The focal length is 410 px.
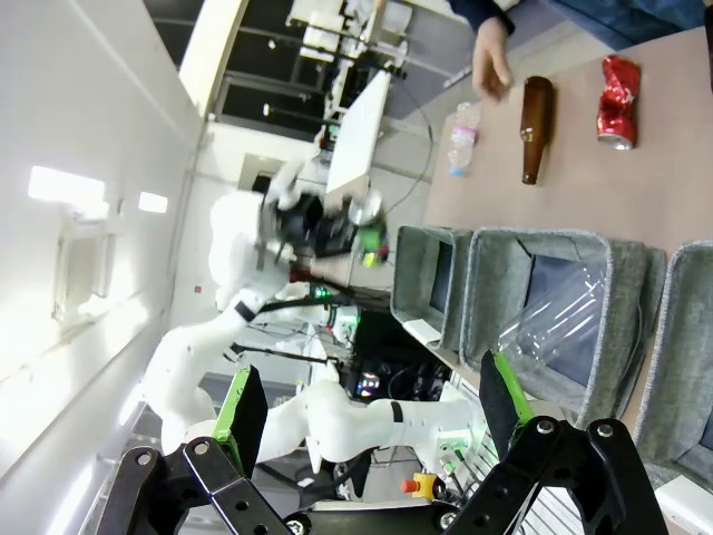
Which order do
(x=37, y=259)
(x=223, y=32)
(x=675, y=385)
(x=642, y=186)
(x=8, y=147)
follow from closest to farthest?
(x=675, y=385) < (x=642, y=186) < (x=8, y=147) < (x=37, y=259) < (x=223, y=32)

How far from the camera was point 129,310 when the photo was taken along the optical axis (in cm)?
355.6

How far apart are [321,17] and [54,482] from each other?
4661mm

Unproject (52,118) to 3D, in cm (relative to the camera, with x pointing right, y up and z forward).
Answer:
(-181.9, 98.9, 188.4)

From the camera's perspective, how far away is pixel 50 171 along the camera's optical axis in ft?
6.552

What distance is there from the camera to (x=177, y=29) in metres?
3.798

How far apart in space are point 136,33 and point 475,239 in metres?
3.458

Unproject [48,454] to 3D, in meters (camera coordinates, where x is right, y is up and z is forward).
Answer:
(-2.095, -1.217, 2.086)

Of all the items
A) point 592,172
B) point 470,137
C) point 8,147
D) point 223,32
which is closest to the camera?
point 592,172

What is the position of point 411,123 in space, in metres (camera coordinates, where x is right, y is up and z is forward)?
(0.306, 0.762, 1.866)

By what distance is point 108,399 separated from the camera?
311.3 centimetres

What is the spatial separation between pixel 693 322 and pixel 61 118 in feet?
9.611

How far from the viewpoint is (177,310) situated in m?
5.079

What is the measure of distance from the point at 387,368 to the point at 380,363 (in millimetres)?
63

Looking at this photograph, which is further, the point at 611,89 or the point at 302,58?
the point at 302,58

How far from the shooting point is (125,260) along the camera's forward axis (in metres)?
3.357

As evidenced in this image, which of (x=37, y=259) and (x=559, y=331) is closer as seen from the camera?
(x=559, y=331)

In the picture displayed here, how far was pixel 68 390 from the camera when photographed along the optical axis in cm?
242.0

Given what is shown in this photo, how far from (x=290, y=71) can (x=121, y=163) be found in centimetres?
253.9

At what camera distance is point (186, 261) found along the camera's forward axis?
5012mm

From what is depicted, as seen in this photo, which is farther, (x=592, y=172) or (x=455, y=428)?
(x=455, y=428)

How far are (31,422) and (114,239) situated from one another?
65.82 inches

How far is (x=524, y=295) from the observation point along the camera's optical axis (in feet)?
1.913
